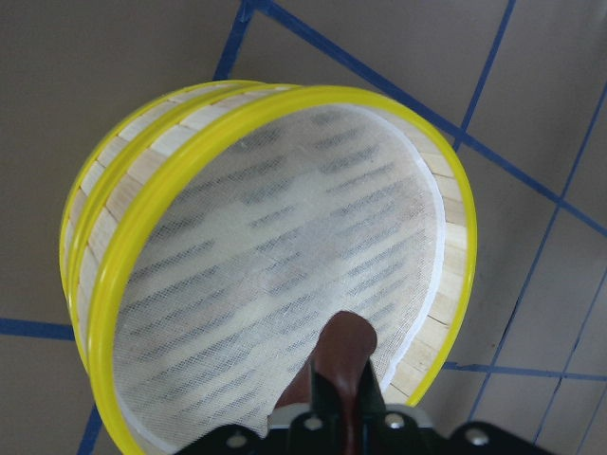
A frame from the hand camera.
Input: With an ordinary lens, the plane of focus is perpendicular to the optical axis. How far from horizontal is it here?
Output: approx. 37°
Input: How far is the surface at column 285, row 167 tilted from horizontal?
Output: approx. 4°
